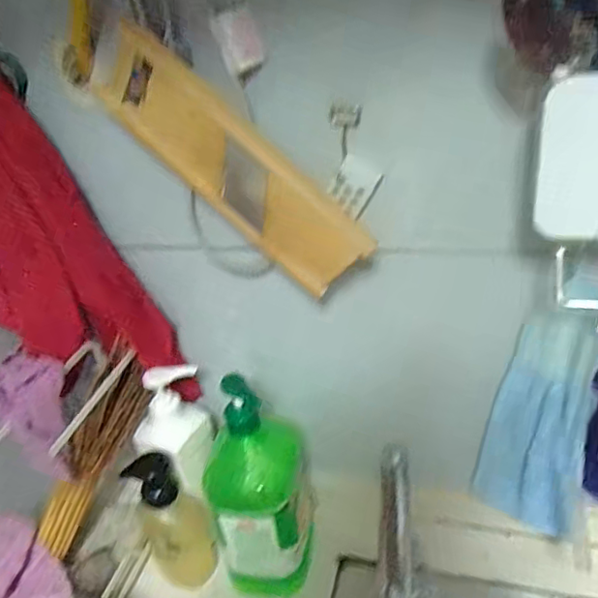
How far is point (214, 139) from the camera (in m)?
0.560
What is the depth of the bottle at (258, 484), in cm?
70.5
